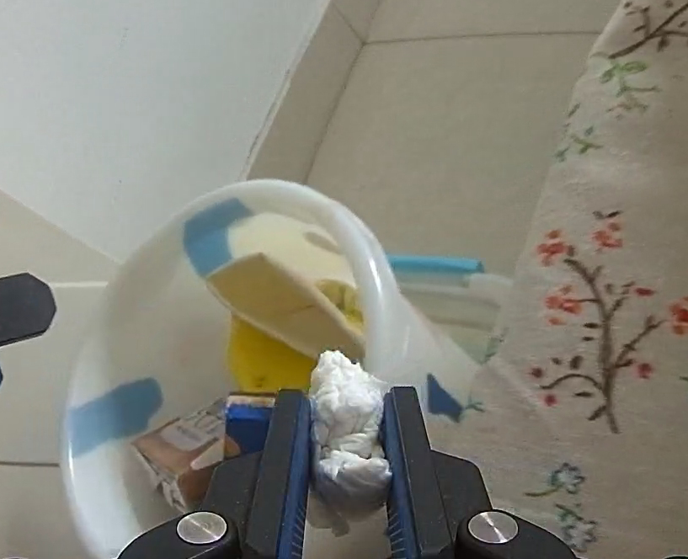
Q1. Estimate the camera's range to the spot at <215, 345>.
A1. 35.4 centimetres

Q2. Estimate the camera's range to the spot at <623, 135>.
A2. 18.9 centimetres

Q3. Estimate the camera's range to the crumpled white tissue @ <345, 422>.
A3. 11.1 centimetres

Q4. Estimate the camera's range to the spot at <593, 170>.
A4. 19.1 centimetres

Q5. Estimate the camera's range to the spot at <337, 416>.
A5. 11.1 centimetres

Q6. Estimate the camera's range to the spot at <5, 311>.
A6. 15.1 centimetres

